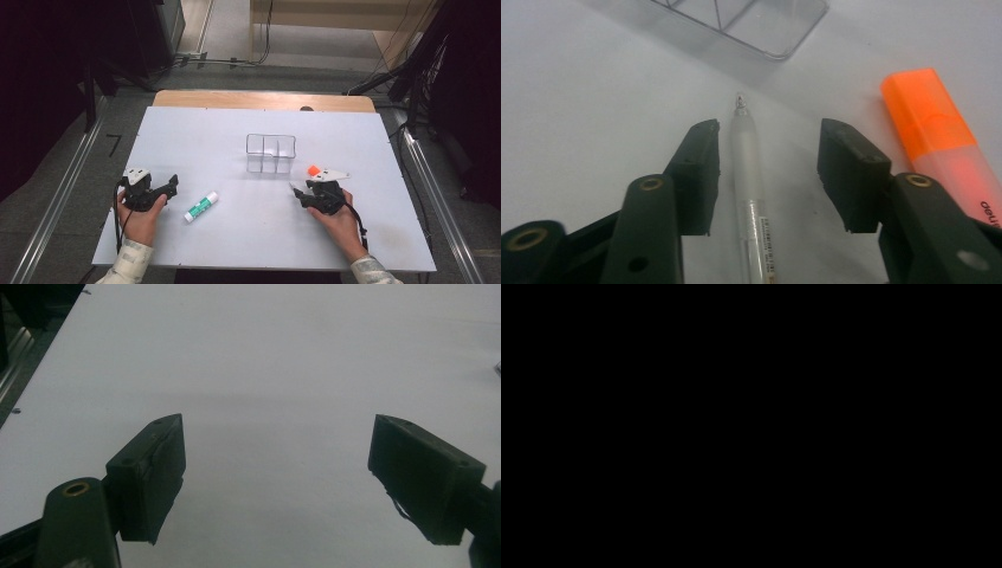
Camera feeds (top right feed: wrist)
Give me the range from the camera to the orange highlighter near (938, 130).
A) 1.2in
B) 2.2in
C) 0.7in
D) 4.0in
D
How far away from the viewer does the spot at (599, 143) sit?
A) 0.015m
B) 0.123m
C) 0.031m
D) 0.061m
B
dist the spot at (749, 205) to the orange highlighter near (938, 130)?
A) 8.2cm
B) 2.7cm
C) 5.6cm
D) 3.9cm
A
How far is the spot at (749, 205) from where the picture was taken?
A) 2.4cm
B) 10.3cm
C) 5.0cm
B
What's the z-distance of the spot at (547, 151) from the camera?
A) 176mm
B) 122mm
B
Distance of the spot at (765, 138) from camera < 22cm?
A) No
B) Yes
B
